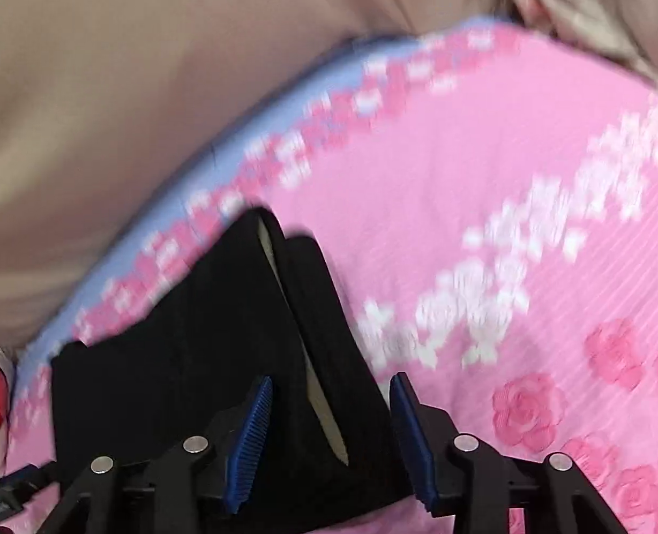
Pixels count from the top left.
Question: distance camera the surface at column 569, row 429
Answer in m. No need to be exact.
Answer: 0.11

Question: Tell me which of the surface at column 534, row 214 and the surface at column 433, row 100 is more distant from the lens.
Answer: surface at column 433, row 100

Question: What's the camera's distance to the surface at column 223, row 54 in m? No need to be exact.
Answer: 0.31

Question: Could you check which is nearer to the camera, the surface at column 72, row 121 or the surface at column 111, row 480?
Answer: surface at column 111, row 480

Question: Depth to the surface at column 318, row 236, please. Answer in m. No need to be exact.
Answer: 0.26

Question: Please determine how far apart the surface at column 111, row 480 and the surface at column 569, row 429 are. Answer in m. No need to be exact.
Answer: 0.18

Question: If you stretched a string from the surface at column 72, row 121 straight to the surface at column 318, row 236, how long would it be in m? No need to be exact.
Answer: 0.31

